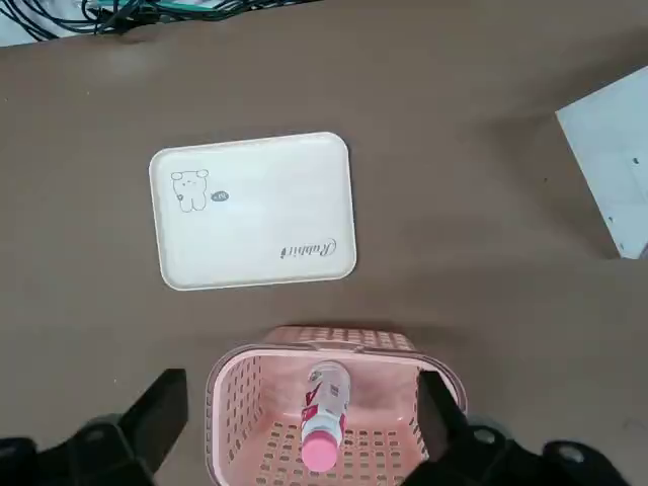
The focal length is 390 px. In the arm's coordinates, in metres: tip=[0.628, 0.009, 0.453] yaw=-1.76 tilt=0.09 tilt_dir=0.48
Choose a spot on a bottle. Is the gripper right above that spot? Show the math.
Bottle: at (325, 409)
Going straight down, the gripper lands at: (341, 264)
Error right in the image ≈ -0.013 m
Error up in the image ≈ -0.158 m
Image right, in the arm's axes = (cos(yaw), sin(yaw)) = (cos(-1.76), sin(-1.76)) = (-0.188, -0.982)
Image up, in the arm's axes = (-sin(yaw), cos(yaw)) = (0.982, -0.188)
Move = error right × image right + error up × image up = -0.013 × (-0.188, -0.982) + (-0.158) × (0.982, -0.188) = (-0.153, 0.042) m
Goal = tip + move = (0.628, 0.009) + (-0.153, 0.042) = (0.475, 0.051) m
Length of the move = √((-0.153)² + 0.042²) = 0.159 m
Lined up (within 0.02 m)? 0.159 ≥ 0.02, so no
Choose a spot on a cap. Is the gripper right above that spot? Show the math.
Cap: at (318, 448)
Going straight down, the gripper lands at: (341, 264)
Error right in the image ≈ -0.018 m
Error up in the image ≈ -0.179 m
Image right, in the arm's axes = (cos(yaw), sin(yaw)) = (cos(-1.76), sin(-1.76)) = (-0.188, -0.982)
Image up, in the arm's axes = (-sin(yaw), cos(yaw)) = (0.982, -0.188)
Move = error right × image right + error up × image up = -0.018 × (-0.188, -0.982) + (-0.179) × (0.982, -0.188) = (-0.172, 0.051) m
Goal = tip + move = (0.628, 0.009) + (-0.172, 0.051) = (0.456, 0.060) m
Length of the move = √((-0.172)² + 0.051²) = 0.179 m
Lined up (within 0.02 m)? 0.179 ≥ 0.02, so no
